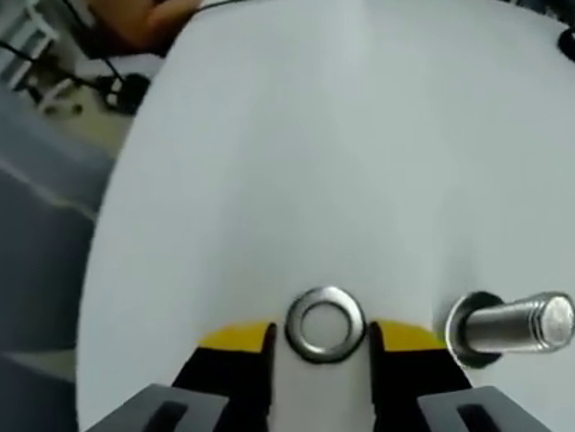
Operator: What depth does the camera see the white table at (413, 120) at?
Robot: The white table at (413, 120) sits about 16.4 cm away.
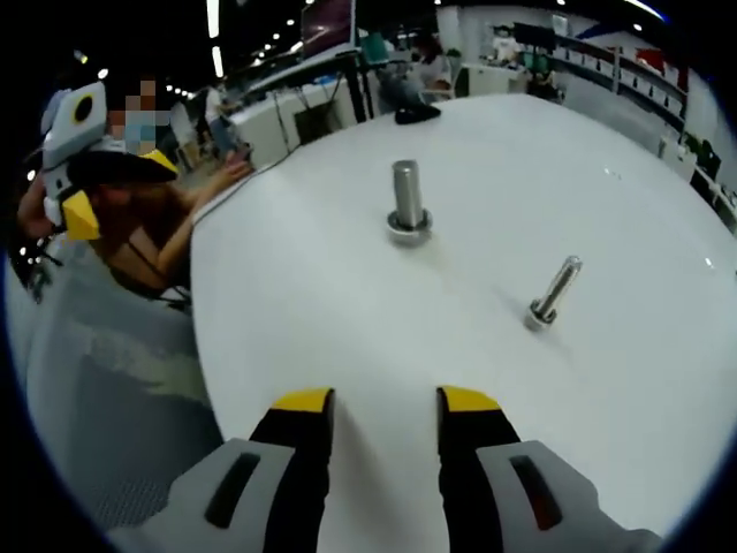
Operator: What depth does the camera see the large bolt at (403, 199) at?
Robot: The large bolt at (403, 199) sits about 16.8 cm away.
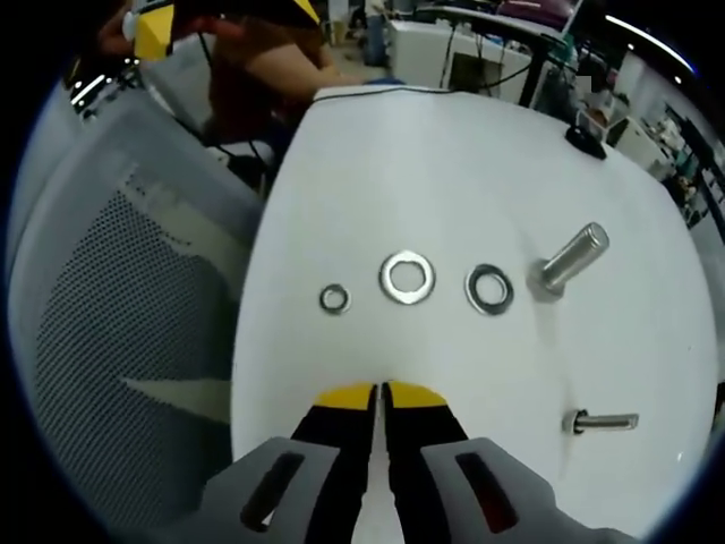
Operator: What depth does the camera see the large bolt at (569, 260) at?
Robot: The large bolt at (569, 260) sits about 10.9 cm away.
